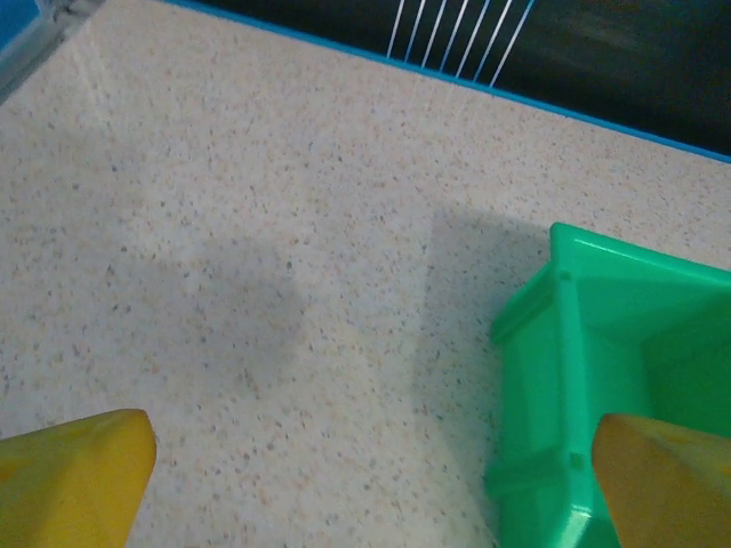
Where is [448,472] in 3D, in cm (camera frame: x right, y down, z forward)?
(4.4, 10.6, 23.7)

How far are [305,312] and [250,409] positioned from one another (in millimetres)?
65

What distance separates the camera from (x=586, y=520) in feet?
0.540

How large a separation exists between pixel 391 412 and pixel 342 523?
0.061 meters

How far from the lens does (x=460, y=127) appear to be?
0.394 metres

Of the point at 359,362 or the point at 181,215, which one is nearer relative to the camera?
the point at 359,362

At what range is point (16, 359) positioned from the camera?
22.3 centimetres

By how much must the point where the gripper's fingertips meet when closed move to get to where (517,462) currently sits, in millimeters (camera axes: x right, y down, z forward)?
(72, 56, 118)

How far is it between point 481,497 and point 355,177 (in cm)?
22.7

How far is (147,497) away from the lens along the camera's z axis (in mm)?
204

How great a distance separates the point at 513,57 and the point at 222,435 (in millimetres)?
426

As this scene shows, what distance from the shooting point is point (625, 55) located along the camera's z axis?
1.374 ft

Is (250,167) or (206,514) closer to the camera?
(206,514)

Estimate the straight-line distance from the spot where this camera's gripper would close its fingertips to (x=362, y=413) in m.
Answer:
0.157

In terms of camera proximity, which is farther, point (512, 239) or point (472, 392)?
point (512, 239)

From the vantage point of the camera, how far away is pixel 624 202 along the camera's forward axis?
0.386 meters

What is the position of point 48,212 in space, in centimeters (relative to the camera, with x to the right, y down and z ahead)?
(-19.4, -3.7, 26.9)

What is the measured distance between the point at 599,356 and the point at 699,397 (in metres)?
0.057

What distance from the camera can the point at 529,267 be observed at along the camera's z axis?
32.4 centimetres

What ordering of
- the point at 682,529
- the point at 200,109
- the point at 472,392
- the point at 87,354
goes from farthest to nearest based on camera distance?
the point at 200,109, the point at 472,392, the point at 87,354, the point at 682,529

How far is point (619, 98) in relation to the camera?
0.456m

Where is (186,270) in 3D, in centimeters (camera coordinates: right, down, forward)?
(-10.8, -0.2, 26.8)

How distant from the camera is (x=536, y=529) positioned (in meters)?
0.194

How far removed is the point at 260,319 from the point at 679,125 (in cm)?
48.6

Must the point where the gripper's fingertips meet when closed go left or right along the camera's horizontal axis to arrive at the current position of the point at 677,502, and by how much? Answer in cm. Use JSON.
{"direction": "right", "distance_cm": 4.7}

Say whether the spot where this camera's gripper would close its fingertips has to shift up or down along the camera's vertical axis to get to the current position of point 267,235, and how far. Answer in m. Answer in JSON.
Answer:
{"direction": "up", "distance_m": 0.059}

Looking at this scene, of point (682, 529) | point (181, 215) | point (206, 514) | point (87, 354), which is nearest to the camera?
point (682, 529)
